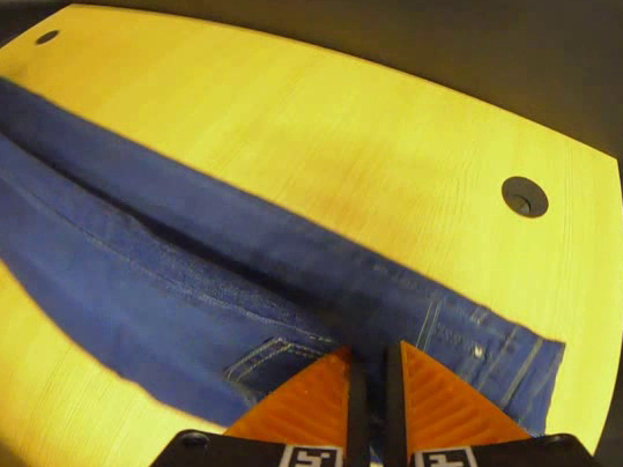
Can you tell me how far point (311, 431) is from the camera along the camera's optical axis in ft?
0.275

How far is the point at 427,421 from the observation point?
8.7 centimetres

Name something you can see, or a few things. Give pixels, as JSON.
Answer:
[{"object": "bench", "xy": [336, 130]}, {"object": "waist", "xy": [477, 350]}]

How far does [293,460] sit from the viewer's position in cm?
6.7

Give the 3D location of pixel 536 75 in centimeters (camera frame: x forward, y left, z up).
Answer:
(30.2, -23.4, 18.5)

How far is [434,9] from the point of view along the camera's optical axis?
291mm

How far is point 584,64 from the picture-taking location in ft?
0.849

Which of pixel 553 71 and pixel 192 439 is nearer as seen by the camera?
pixel 192 439

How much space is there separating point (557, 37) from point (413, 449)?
1.269 feet

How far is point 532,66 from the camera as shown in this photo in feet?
0.969

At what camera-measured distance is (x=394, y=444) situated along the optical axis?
0.257 feet

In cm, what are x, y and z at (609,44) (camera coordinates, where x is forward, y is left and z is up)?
(22.3, -28.2, 20.1)

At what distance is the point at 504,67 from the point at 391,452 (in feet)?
1.303

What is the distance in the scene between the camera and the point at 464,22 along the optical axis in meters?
0.289

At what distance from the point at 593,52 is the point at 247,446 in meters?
0.419

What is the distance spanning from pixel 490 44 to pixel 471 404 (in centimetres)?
37.0

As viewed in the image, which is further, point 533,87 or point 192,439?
point 533,87
